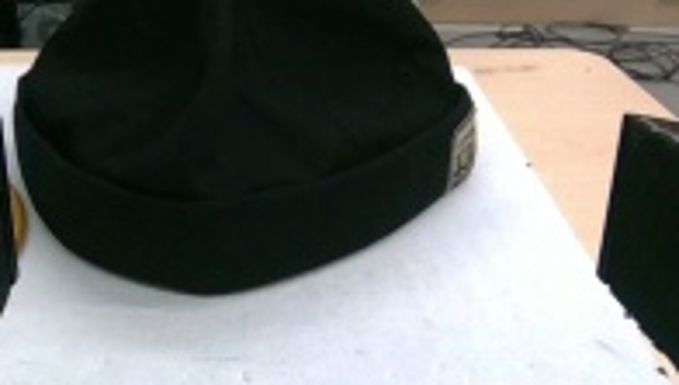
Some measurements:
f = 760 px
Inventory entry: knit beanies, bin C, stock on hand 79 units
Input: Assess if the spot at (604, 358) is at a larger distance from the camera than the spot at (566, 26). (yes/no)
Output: no
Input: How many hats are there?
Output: Just one
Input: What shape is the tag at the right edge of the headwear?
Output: The tag looks roughly rectangular.
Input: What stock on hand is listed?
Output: The listed stock on hand is 79 units.
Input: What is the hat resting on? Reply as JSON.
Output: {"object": "hat", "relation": "on", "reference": "white surface"}
